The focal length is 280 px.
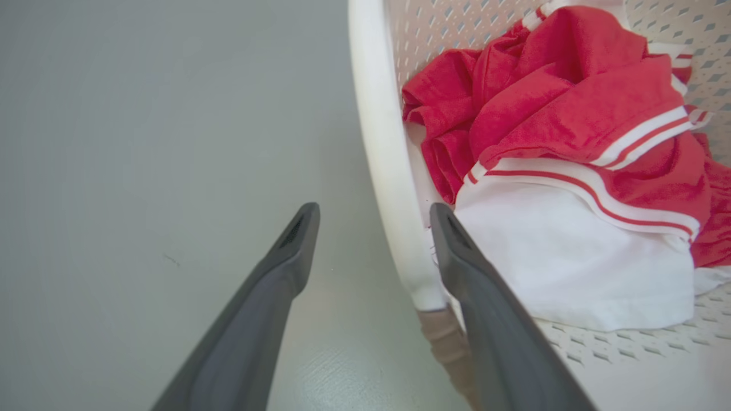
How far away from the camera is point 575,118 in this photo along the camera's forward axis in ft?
0.427

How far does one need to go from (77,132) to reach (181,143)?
101 mm

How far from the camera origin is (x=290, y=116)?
0.231 metres

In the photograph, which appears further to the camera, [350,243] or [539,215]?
[350,243]

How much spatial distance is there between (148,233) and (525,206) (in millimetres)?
277

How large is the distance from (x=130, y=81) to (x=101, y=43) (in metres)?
0.054

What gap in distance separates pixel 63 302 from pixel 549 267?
0.365 metres

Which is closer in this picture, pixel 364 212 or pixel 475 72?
pixel 475 72

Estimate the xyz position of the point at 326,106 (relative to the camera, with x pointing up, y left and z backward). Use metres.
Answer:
(0.074, 0.031, -0.230)

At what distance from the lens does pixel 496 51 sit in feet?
0.546

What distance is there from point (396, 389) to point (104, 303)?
24.6 centimetres

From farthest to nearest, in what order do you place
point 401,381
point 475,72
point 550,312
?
point 401,381, point 475,72, point 550,312

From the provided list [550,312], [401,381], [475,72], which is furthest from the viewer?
[401,381]

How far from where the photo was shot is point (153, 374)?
213 mm

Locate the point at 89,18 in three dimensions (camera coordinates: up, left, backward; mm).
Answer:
(168, 260, -245)

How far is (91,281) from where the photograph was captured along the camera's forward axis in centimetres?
22.1

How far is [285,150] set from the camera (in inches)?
8.98

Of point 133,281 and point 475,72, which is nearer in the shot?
point 475,72

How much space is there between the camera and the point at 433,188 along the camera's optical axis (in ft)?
0.610

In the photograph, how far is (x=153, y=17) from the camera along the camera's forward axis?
24.3 centimetres

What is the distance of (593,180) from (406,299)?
14.4 cm

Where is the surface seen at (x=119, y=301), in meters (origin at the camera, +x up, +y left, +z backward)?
(-0.087, 0.201, -0.219)

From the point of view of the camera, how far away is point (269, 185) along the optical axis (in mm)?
226
